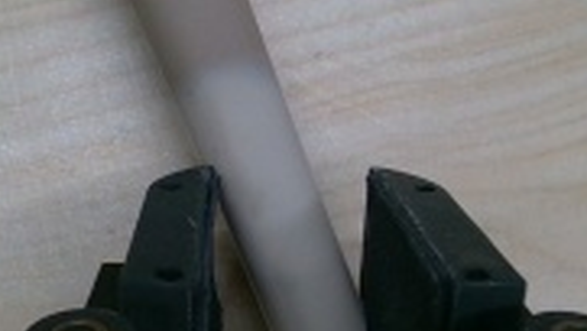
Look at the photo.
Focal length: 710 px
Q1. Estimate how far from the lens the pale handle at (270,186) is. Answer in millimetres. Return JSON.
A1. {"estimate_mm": 94}

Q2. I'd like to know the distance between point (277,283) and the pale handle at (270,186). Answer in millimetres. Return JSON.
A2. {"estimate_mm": 13}

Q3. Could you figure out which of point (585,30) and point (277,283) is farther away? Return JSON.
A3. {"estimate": "point (585,30)"}

